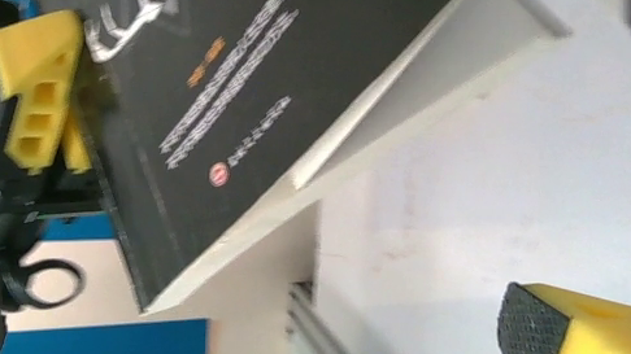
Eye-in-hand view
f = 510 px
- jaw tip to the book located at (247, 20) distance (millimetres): 70
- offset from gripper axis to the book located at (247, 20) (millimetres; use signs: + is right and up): [-1, 38]
